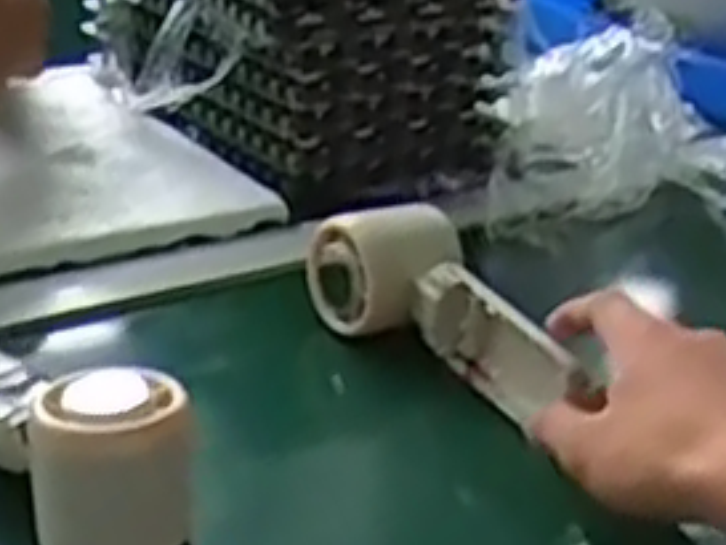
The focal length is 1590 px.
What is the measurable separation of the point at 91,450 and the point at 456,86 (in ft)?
1.518

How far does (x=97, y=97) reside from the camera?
3.254ft

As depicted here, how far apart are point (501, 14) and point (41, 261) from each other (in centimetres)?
32.8

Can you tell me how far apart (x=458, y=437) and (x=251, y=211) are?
21.9cm

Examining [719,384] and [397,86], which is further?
[397,86]

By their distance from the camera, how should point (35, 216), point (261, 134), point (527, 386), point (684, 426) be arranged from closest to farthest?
point (684, 426) → point (527, 386) → point (35, 216) → point (261, 134)

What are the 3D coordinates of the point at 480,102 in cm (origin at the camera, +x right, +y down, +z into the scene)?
(7.3, -10.6, 99.3)

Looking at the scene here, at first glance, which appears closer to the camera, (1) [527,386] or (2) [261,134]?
(1) [527,386]

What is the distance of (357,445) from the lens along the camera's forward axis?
0.709 meters

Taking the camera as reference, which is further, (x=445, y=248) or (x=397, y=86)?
(x=397, y=86)

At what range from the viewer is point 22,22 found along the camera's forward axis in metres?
0.817

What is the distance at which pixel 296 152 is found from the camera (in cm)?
90.4

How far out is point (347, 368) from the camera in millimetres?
746

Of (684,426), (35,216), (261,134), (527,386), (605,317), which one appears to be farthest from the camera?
(261,134)

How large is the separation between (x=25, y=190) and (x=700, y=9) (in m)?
0.544

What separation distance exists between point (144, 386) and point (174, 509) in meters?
0.049

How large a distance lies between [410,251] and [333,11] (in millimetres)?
197

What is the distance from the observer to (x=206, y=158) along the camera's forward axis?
36.24 inches

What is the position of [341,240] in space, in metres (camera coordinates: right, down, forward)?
(-0.010, -0.015, 0.734)

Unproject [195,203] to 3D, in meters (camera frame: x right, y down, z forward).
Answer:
(-0.090, -0.037, 0.858)

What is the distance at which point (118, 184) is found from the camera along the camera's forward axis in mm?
859

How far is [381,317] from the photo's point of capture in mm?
733

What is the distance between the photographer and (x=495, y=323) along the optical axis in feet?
2.287
